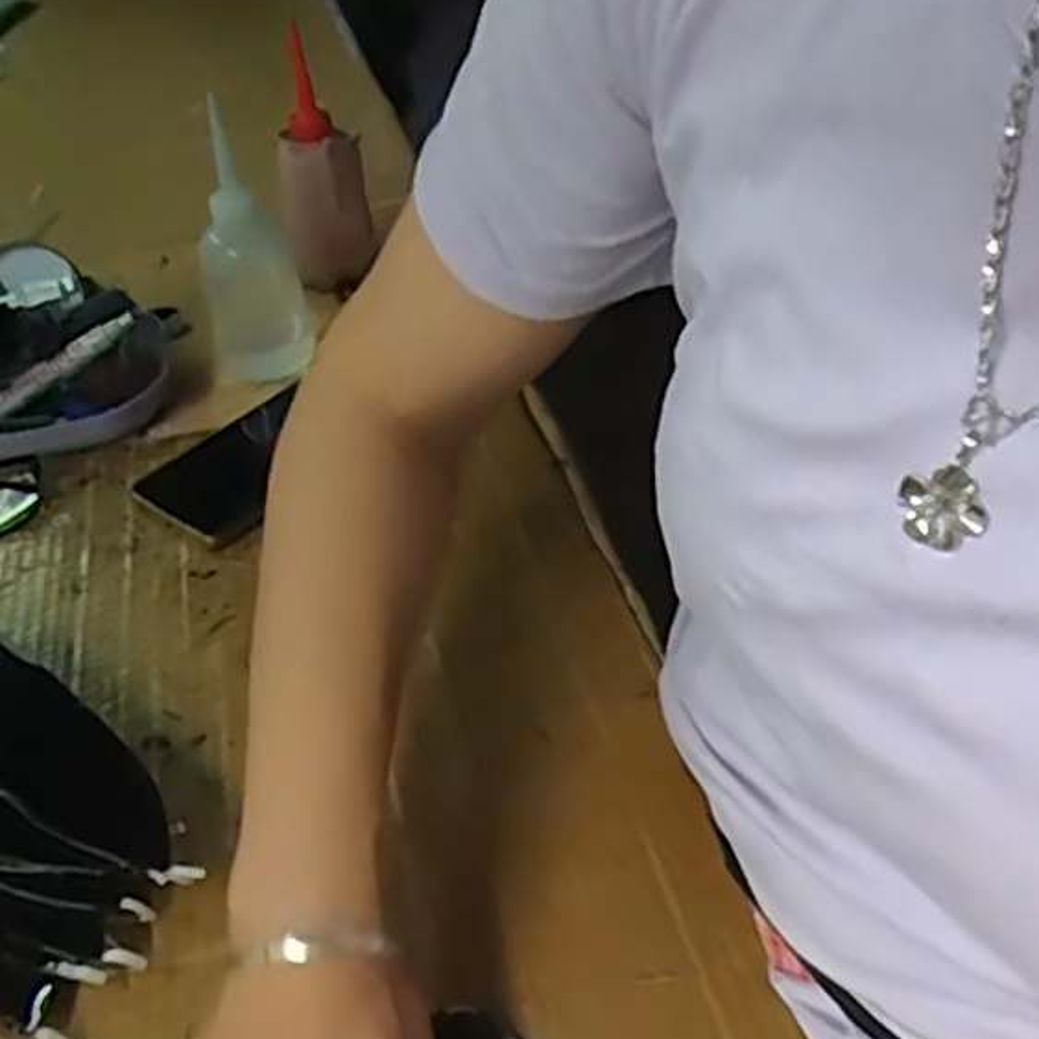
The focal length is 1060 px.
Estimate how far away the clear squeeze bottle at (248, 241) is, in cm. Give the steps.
Edge pixels: (209, 93), (291, 379)
Actual size ≈ 19.0 cm
Apparent size = √((291 − 209)² + (379 − 93)²) = 298 px
Distance from the camera = focal length × actual size ÷ apparent size = 1060 × 19.0 ÷ 298 = 67.6 cm
